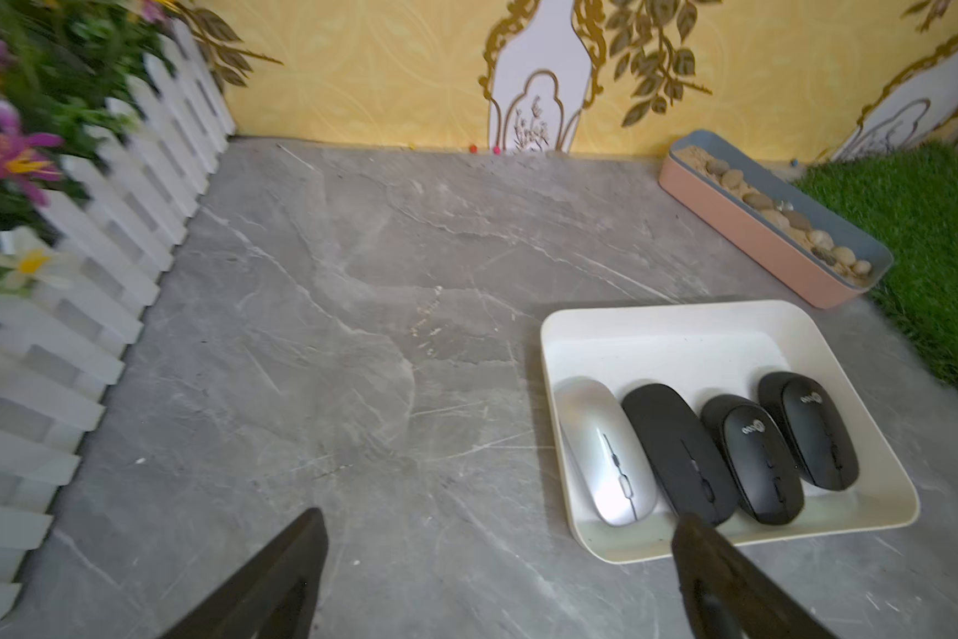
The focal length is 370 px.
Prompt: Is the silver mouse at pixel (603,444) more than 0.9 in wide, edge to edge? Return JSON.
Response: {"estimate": true}

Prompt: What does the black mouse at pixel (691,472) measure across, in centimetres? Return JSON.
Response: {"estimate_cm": 5.6}

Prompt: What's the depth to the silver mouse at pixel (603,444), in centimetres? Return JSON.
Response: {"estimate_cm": 29.8}

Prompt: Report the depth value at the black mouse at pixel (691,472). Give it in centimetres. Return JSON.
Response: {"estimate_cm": 29.3}

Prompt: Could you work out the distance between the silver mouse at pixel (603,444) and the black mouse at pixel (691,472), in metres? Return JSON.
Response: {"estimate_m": 0.071}

